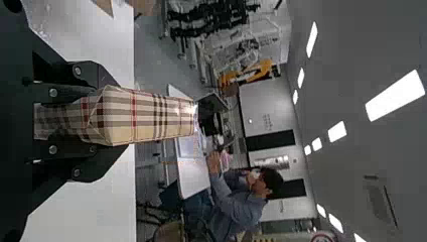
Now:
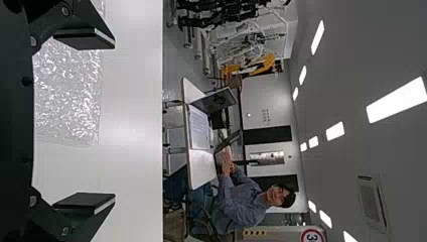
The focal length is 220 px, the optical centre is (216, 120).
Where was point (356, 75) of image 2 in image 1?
[352, 73]
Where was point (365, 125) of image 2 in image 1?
[366, 124]
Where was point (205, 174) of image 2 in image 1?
[199, 182]
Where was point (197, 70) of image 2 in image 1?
[194, 79]
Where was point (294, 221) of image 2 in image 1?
[304, 227]
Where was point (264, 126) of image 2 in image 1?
[266, 132]
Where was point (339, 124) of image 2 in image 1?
[340, 124]
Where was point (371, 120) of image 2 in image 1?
[371, 118]
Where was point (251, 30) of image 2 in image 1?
[244, 37]
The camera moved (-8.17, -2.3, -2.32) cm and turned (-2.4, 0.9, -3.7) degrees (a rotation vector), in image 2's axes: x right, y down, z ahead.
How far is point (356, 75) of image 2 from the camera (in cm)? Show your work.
Same point in image 1: (352, 73)
Lens distortion: small
Corrected for the turn = (352, 73) rotated by (2.4, -0.9, 3.7) degrees = (351, 73)
Disparity in x = 351 - 356 = -5 px, too small to triangulate
Depth ≈ 348.8 cm
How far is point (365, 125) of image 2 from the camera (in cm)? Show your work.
Same point in image 1: (366, 124)
Lens distortion: small
Corrected for the turn = (366, 124) rotated by (2.4, -0.9, 3.7) degrees = (361, 124)
Disparity in x = 361 - 365 = -4 px, too small to triangulate
Depth ≈ 328.2 cm
